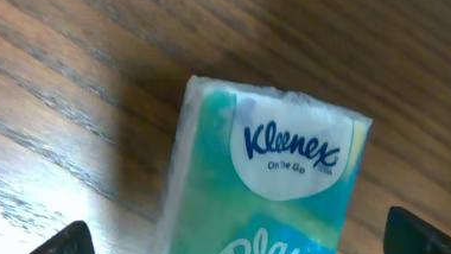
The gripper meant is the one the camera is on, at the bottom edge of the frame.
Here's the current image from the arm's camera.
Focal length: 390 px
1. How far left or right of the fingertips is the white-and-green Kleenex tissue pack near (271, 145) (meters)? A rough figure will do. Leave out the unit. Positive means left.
-0.01
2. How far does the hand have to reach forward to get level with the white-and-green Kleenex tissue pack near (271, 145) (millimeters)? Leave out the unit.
13
